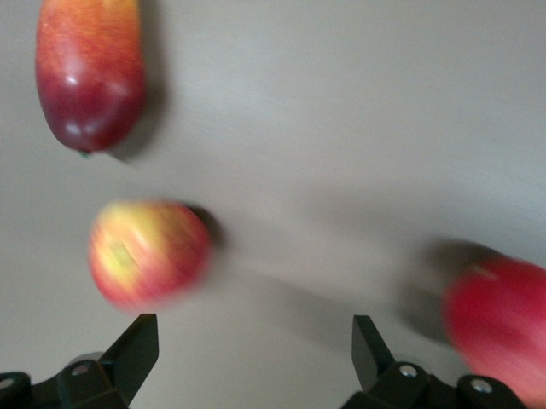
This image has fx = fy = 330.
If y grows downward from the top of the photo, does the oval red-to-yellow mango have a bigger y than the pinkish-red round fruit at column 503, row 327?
no

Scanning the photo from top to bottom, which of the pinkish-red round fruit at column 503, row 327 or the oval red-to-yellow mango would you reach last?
the pinkish-red round fruit

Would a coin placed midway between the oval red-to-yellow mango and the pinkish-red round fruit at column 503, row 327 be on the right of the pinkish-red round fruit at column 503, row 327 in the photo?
no

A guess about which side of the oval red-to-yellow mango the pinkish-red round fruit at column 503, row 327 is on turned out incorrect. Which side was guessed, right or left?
left

